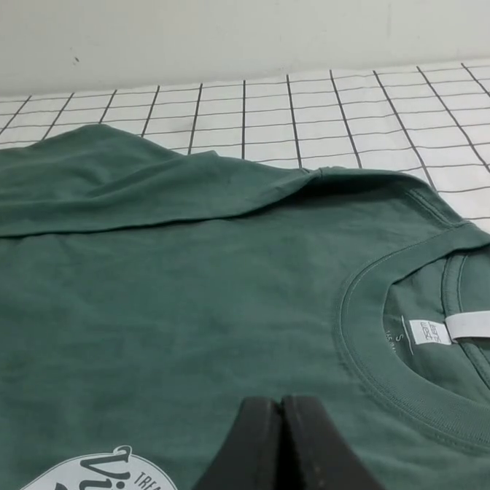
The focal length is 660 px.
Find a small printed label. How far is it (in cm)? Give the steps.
Location: (428, 332)
Edge pixels: (411, 332), (448, 332)
Size in pixels = 448 - 411 = 37 px
Real size ~ 1.9 cm
Distance = focal length * real size / size in pixels = 660 * 1.9 / 37 = 33.9 cm
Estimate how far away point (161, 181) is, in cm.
50.1
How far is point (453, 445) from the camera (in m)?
0.291
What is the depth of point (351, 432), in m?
0.303
